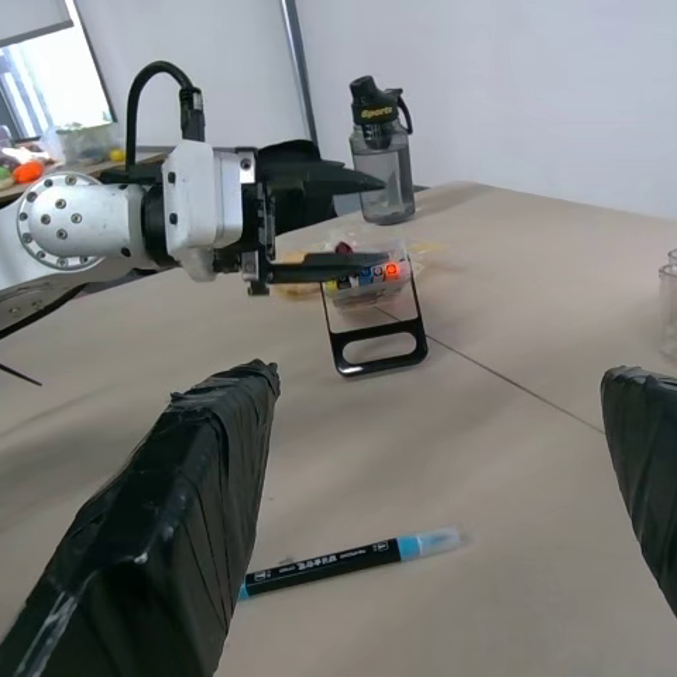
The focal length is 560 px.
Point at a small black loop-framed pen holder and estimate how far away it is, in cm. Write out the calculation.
Location: (374, 313)
Opposite edges: (326, 317), (418, 301)
Size in pixels = sqrt((418 - 326)^2 + (317 - 301)^2) = 93 px
Actual size ≈ 7.6 cm
Depth = focal length * actual size / size in pixels = 560 * 7.6 / 93 = 45.8 cm
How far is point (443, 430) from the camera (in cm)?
37.3
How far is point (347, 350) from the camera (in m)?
0.471
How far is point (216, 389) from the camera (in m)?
0.085
